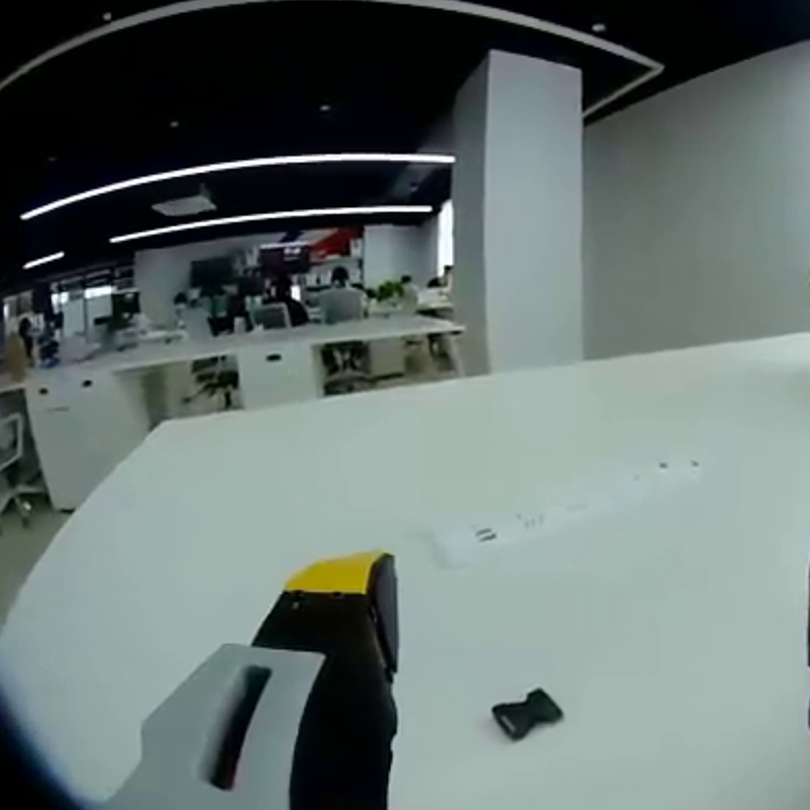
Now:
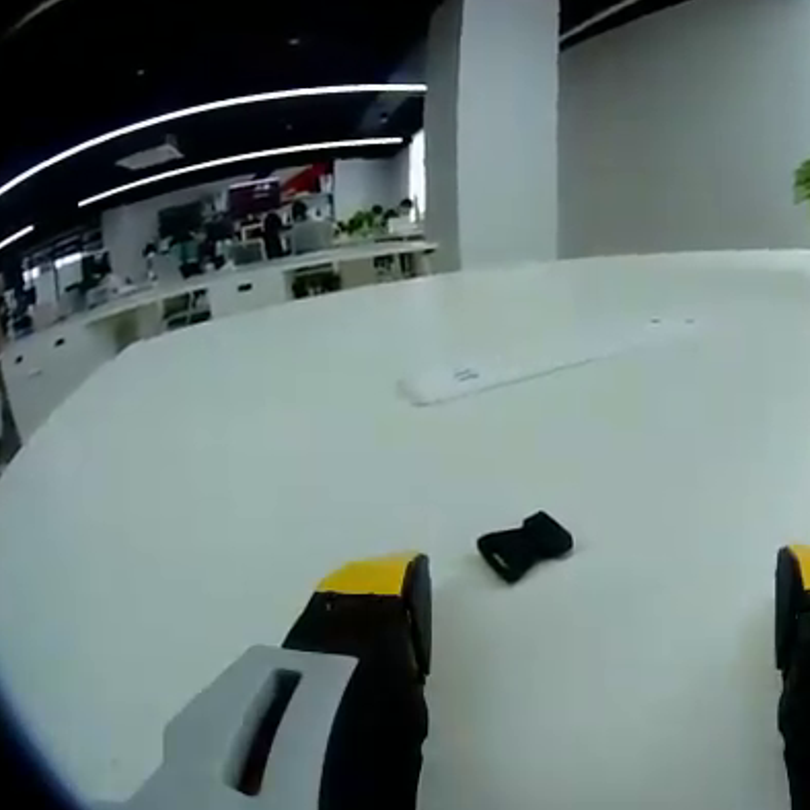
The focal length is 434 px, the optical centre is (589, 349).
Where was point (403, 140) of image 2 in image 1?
[433, 209]
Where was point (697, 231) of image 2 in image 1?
[721, 310]
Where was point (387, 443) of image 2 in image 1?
[417, 606]
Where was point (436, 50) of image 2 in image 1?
[463, 124]
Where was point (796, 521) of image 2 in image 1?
[747, 697]
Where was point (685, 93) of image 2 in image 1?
[706, 170]
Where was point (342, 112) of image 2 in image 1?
[372, 178]
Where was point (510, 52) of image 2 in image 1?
[535, 129]
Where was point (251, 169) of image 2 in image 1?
[283, 227]
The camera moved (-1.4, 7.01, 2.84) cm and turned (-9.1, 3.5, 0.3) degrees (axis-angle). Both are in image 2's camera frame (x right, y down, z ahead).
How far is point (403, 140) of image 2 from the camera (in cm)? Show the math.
Match in image 1: (433, 209)
Lens distortion: too large to triangulate
Depth ~ 448.7 cm
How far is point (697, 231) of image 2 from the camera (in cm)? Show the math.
Match in image 1: (721, 310)
Lens distortion: small
Without the rotation = (721, 310) rotated by (9.1, -3.5, -0.3) degrees = (695, 240)
Parallax in y = 240 - 231 = 9 px, too small to triangulate
Depth ~ 263.2 cm
